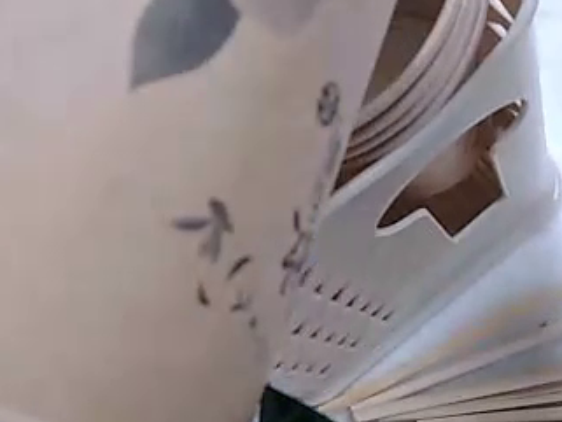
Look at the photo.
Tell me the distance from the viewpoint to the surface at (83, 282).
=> 0.124 m.
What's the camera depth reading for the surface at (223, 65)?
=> 0.136 m.
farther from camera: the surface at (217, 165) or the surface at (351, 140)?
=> The surface at (351, 140).
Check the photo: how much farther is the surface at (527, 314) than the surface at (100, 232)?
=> 0.174 m.
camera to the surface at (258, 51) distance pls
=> 0.139 m.
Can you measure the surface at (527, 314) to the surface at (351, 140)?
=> 0.165 m.
